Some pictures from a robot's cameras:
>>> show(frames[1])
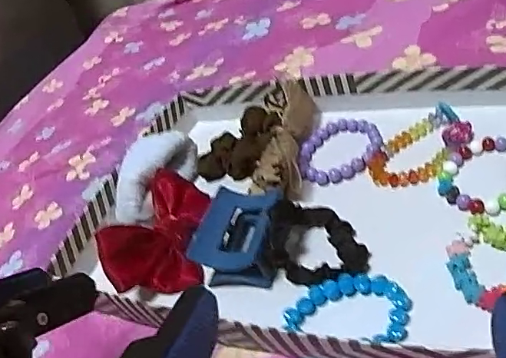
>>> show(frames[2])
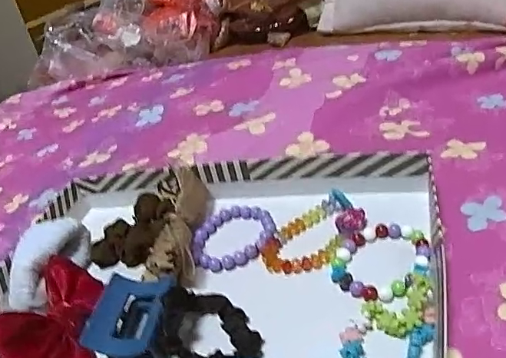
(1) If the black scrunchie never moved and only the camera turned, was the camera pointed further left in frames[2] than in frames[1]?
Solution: no
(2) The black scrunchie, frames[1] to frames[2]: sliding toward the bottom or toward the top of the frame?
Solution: toward the bottom
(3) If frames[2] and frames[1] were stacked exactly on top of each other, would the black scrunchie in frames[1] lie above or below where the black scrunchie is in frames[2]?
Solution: above
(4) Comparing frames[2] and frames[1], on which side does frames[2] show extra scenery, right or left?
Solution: right
